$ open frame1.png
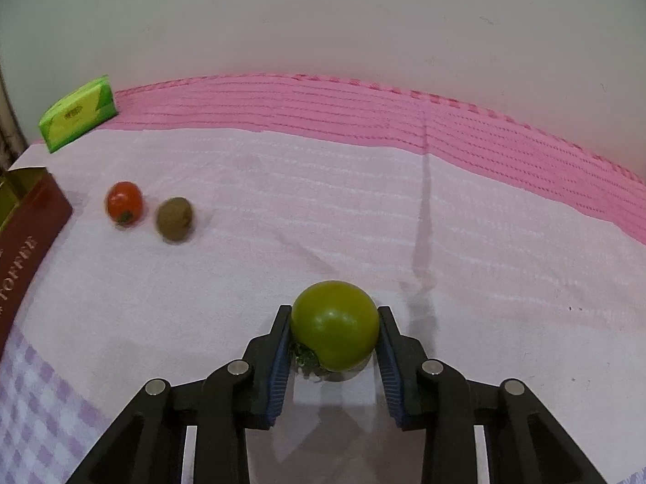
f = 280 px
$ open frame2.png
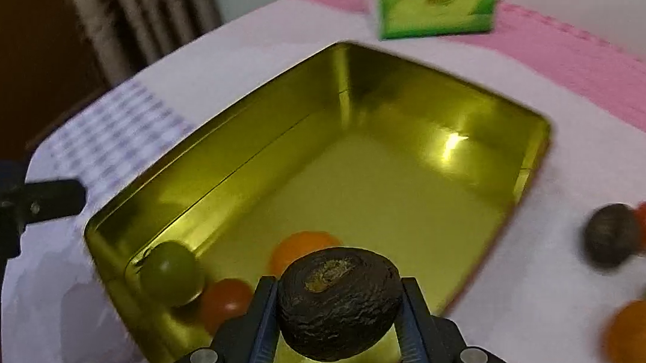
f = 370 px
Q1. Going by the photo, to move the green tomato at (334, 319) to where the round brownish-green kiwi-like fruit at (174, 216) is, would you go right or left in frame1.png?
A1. Left.

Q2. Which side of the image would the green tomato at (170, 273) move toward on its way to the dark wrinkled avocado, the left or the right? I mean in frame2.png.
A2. Right.

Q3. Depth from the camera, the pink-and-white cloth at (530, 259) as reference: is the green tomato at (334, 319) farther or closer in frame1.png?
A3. Closer.

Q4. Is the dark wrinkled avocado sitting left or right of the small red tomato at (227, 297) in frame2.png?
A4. Right.

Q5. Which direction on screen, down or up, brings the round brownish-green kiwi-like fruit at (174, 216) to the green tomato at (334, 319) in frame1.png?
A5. Down.

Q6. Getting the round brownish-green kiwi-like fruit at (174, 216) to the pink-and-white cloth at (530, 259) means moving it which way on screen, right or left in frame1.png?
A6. Right.

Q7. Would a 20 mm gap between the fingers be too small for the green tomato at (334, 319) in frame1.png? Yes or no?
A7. Yes.

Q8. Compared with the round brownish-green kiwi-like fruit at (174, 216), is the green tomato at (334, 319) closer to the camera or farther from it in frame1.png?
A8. Closer.

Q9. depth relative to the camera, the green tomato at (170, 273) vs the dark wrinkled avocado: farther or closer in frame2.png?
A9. Farther.

